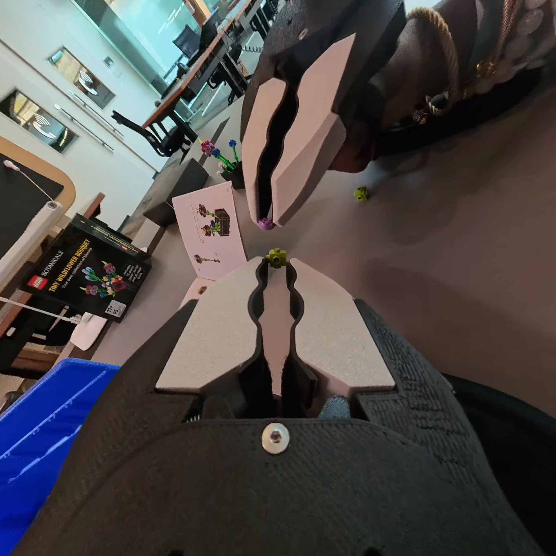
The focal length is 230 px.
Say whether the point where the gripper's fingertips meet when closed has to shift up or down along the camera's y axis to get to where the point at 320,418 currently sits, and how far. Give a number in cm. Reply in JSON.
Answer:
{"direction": "down", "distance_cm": 4.3}

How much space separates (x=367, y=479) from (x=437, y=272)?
0.446 ft

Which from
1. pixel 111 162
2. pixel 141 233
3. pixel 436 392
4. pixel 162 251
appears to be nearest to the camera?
pixel 436 392

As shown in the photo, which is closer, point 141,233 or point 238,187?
point 238,187

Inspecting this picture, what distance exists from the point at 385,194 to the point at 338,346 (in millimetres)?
170

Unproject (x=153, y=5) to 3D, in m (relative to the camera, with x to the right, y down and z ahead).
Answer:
(-2.050, -4.463, 3.826)

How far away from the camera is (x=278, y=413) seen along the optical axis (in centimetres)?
15.7

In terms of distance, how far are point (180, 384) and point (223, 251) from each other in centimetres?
18.6

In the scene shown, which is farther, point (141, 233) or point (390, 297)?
point (141, 233)

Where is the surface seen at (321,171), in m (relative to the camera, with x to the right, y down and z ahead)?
(0.022, -0.053, 0.117)

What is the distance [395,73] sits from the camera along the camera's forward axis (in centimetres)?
14.9

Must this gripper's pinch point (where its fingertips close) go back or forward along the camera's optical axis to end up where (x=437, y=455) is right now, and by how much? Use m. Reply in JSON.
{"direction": "back", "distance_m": 0.094}

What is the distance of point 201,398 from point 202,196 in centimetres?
21.1

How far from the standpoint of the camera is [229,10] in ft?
10.286

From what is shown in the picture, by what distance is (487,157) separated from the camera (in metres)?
0.161

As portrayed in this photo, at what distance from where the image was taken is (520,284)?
118mm

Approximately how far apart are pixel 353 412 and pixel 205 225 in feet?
0.741

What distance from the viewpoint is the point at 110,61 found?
407.4 cm

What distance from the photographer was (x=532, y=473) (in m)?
0.081

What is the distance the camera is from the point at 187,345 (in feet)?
0.247

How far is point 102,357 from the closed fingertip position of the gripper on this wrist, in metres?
0.388

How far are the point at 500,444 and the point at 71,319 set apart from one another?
63.9cm

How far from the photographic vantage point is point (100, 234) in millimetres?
389

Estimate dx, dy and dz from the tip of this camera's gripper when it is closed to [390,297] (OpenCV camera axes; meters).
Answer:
(0.075, 0.022, 0.010)

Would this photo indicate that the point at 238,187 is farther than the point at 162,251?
No

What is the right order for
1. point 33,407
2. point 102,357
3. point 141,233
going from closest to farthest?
1. point 33,407
2. point 102,357
3. point 141,233

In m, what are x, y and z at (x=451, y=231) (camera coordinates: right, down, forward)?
(0.112, -0.030, 0.151)
